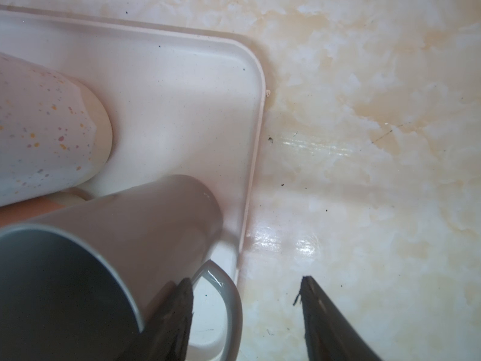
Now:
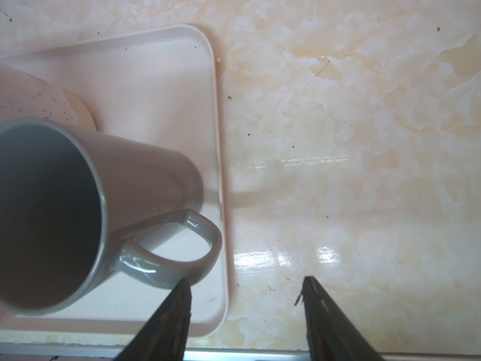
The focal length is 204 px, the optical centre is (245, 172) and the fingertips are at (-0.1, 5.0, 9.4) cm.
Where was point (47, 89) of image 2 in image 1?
[63, 95]
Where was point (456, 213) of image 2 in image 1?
[466, 315]
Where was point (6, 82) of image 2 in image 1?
[16, 98]
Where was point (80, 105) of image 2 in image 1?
[95, 103]
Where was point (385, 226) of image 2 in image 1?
[393, 308]
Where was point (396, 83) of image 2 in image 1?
[454, 176]
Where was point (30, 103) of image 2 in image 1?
[44, 122]
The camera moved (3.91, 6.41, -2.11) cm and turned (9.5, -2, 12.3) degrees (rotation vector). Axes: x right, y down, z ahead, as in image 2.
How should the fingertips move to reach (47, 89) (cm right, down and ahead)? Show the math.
In image 1: (63, 95)
Lens distortion: small
With the camera's turn undone = (63, 95) rotated by (-9.5, 2, -12.3) degrees = (73, 170)
Shift in y = 170 − 89 = 81 px
Pixels from centre = 170 − 172 = -2 px
Depth = (focal length × move down − pixels from centre × move ahead) / shift = (204 × 6.41 − (-2) × (-2.11)) / 81 = (1307.64 − 4.22) / 81 = 1303.42 / 81 = 16.1 cm
Right of the camera ≈ -15.7 cm
Down from the camera ≈ -6.2 cm
From the fingertips = (right, down, depth) − fingertips = (-15.7, -6.2, 16.1) − (-0.1, 5.0, 9.4) = (-15.6, -11.2, 6.7) cm
Would the fingertips close on that exact spot? no
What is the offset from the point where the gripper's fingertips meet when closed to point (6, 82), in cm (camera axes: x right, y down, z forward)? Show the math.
In image 1: (16, 98)
Lens distortion: small
With the camera's turn undone = (16, 98) rotated by (-9.5, 2, -12.3) degrees = (31, 182)
Shift in y = 182 − 82 = 100 px
Pixels from centre = 182 − 172 = 10 px
Depth = (focal length × move down − pixels from centre × move ahead) / shift = (204 × 6.41 − 10 × (-2.11)) / 100 = (1307.64 − (-21.1)) / 100 = 1328.74 / 100 = 13.3 cm
Right of the camera ≈ -15.7 cm
Down from the camera ≈ -5.5 cm
From the fingertips = (right, down, depth) − fingertips = (-15.7, -5.5, 13.3) − (-0.1, 5.0, 9.4) = (-15.6, -10.5, 3.9) cm
Would the fingertips close on that exact spot? no
